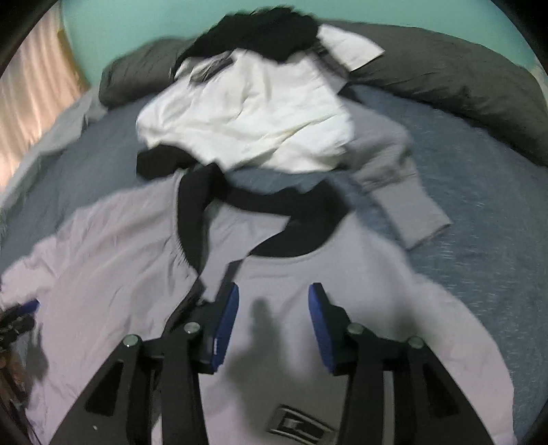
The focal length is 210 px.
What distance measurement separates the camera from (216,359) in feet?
0.226

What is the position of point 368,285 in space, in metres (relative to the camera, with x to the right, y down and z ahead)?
(0.069, 0.037, 0.143)

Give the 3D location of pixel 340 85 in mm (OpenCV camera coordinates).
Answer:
(138, -312, 341)

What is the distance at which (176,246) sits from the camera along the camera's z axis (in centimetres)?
18.7

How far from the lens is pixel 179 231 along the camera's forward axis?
193mm

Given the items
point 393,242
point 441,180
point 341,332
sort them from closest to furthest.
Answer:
point 341,332
point 393,242
point 441,180

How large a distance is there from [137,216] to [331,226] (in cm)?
20.1

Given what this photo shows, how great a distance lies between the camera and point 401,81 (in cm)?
32.7

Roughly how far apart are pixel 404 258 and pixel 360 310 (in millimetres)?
60

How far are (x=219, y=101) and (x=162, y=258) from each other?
0.961 feet

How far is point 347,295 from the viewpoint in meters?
0.142

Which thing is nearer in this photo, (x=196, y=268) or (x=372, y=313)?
(x=372, y=313)

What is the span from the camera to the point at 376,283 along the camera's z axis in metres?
0.143

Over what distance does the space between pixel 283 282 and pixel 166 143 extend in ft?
0.903

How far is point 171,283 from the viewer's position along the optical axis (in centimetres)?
17.0

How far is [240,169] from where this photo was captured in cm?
26.3

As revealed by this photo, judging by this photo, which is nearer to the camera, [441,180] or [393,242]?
[393,242]

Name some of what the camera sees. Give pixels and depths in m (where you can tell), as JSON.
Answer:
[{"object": "small dark chest badge", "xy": [297, 424]}, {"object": "black collar", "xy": [305, 232], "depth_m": 0.178}, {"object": "white shirt", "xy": [247, 116], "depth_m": 0.312}]
